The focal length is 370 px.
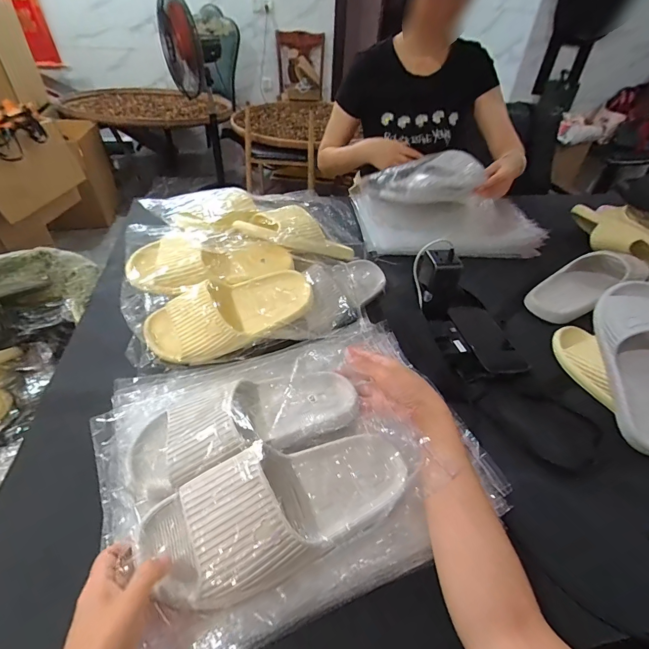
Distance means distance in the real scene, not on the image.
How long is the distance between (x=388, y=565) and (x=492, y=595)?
0.318 ft

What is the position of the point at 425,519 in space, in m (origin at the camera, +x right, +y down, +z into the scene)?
(0.106, 0.205, 0.389)

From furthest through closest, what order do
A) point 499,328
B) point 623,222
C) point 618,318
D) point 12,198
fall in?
1. point 12,198
2. point 623,222
3. point 499,328
4. point 618,318

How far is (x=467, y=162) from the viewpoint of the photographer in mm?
852

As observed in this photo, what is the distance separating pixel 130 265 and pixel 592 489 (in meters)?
0.712

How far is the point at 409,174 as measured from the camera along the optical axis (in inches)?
34.18

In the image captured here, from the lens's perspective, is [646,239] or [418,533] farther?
[646,239]

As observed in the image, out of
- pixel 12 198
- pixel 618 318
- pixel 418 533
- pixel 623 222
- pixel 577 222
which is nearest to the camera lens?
pixel 418 533

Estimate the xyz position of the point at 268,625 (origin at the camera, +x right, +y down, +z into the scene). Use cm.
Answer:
(-4.9, 26.4, 32.5)

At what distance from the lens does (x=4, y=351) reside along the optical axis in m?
0.862

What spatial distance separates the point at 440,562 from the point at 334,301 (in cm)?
38.4

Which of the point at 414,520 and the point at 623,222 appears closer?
the point at 414,520

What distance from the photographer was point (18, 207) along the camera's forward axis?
161.0 centimetres

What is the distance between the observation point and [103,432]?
17.46 inches

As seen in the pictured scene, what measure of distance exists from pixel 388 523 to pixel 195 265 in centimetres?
42.5

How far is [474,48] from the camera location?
1117 mm

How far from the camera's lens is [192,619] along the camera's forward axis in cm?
31.9

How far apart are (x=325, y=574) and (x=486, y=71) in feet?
4.431

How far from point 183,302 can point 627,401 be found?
2.088 ft

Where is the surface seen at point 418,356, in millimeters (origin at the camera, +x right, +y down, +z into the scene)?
(145, 50, 571)

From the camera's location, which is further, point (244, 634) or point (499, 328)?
point (499, 328)

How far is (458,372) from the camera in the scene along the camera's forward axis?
0.573 metres

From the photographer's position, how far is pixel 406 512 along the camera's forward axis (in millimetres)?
391
